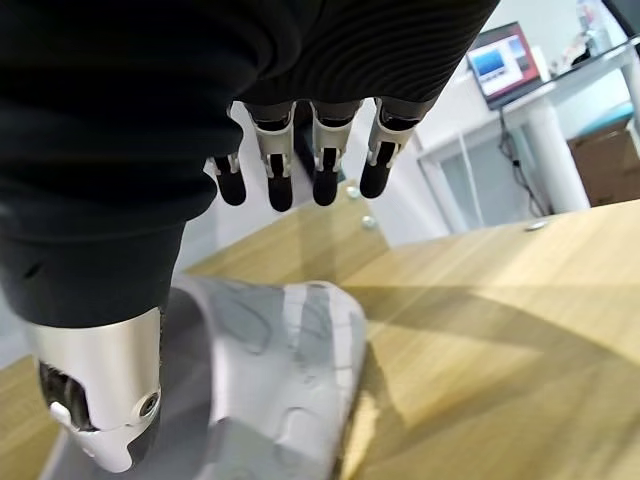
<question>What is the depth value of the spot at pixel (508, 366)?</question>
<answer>10.6 cm</answer>
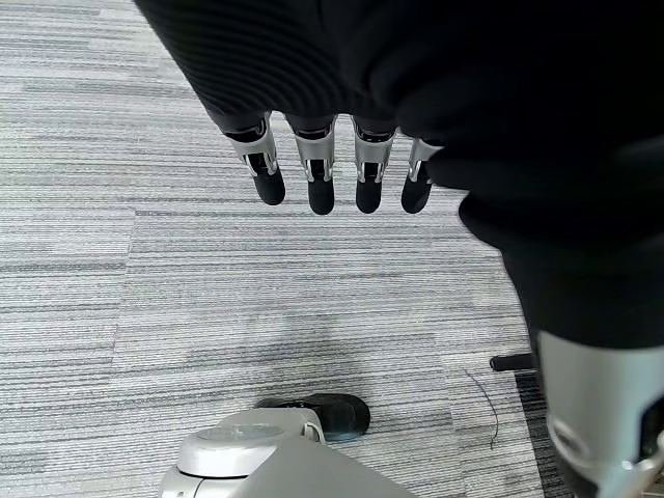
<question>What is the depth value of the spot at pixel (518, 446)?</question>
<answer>53.4 cm</answer>
